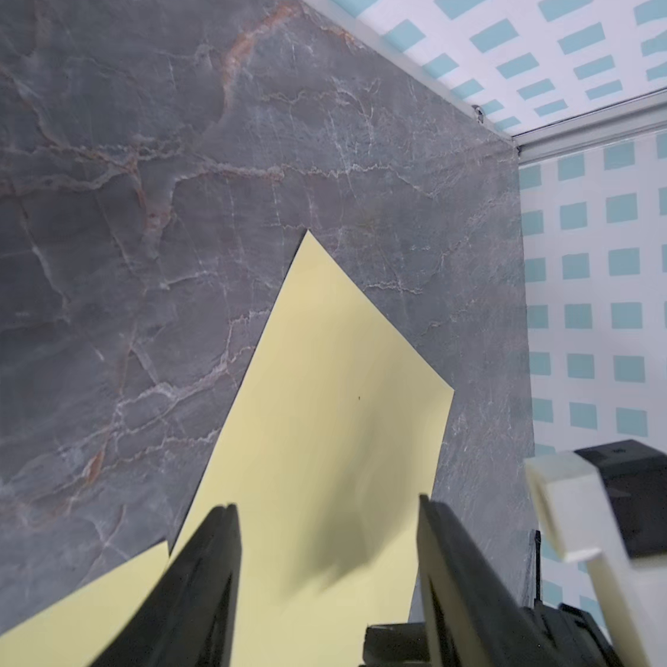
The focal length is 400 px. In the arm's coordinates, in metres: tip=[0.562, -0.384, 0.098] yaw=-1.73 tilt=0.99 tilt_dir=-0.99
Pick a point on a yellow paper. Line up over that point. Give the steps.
Yellow paper: at (327, 449)
Spot straight below the gripper: (169, 474)
Offset right in the picture ≈ 0.087 m
Offset up in the picture ≈ -0.004 m
Picture right, in the arm's axes = (cos(yaw), sin(yaw)) = (cos(-1.73), sin(-1.73)) = (-0.159, -0.987)
Picture up, in the arm's axes = (-sin(yaw), cos(yaw)) = (0.987, -0.159)
Move = offset right × picture right + offset up × picture up = 0.087 × (-0.159, -0.987) + (-0.004) × (0.987, -0.159) = (-0.018, -0.085) m
Goal = tip + move = (0.562, -0.384) + (-0.018, -0.085) = (0.544, -0.469) m
Length of the move = √((-0.018)² + (-0.085)²) = 0.087 m
Lined up before the move (within 0.02 m)? 0.087 ≥ 0.02, so no
